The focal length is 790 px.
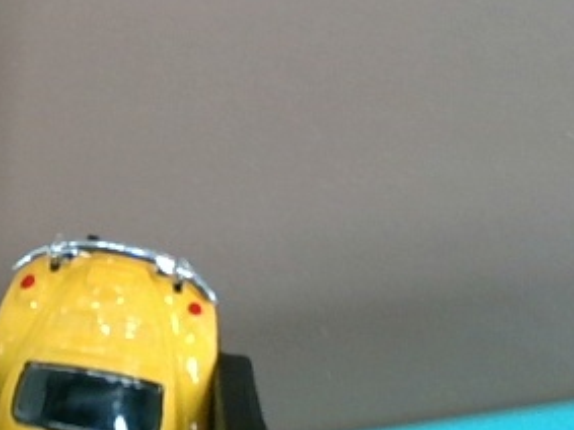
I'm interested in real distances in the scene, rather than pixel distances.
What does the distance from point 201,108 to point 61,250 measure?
0.531ft

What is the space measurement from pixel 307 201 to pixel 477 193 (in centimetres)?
7.3

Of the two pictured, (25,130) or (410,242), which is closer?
(25,130)

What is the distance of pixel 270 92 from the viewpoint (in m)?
0.315

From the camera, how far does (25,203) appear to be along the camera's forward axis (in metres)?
0.300

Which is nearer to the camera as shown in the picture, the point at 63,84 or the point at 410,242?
the point at 63,84

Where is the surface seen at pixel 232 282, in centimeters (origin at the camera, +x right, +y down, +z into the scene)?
(-2.3, 2.7, 33.0)

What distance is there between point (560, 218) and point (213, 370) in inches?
9.71

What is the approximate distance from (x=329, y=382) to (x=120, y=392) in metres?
0.221

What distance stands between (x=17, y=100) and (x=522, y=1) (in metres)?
0.209

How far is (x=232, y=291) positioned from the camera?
1.085 ft

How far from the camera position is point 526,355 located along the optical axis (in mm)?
372

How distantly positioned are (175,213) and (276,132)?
5.2 centimetres

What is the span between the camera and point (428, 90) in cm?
33.2

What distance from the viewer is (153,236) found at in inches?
12.47

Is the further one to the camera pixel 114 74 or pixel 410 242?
pixel 410 242

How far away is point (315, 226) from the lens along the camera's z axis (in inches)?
13.12

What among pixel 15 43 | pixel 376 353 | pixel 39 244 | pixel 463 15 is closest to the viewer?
pixel 15 43

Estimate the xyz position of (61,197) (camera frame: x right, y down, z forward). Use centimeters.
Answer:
(-8.9, -0.6, 30.3)

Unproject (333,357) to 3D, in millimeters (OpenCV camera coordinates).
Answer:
(18, 59, 349)

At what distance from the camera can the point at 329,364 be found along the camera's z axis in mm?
349

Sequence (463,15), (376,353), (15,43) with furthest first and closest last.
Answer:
1. (376,353)
2. (463,15)
3. (15,43)

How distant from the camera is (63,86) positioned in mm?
293
